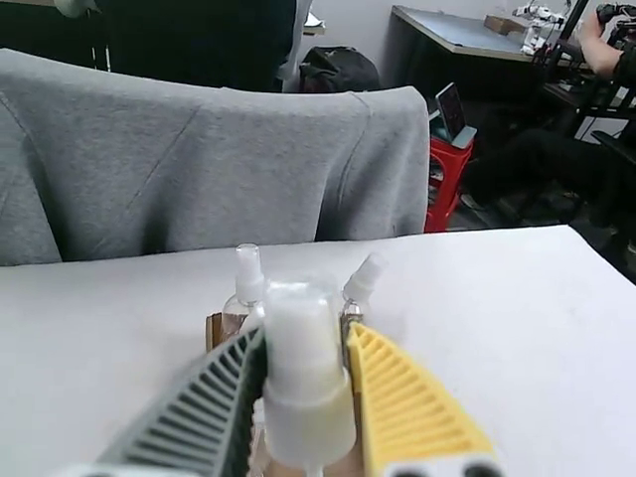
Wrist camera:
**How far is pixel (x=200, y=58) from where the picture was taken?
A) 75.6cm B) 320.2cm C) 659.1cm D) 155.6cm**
A

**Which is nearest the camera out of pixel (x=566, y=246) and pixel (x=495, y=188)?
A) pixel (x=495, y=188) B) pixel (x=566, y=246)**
B

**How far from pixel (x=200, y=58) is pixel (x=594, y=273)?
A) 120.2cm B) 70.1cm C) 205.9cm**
B

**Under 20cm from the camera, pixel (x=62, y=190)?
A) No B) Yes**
A

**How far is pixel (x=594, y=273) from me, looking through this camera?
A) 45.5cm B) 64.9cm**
B

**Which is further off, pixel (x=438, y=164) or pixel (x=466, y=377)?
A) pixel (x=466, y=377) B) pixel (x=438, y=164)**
B

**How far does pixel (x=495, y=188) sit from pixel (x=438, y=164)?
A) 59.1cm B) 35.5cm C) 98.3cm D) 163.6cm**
B

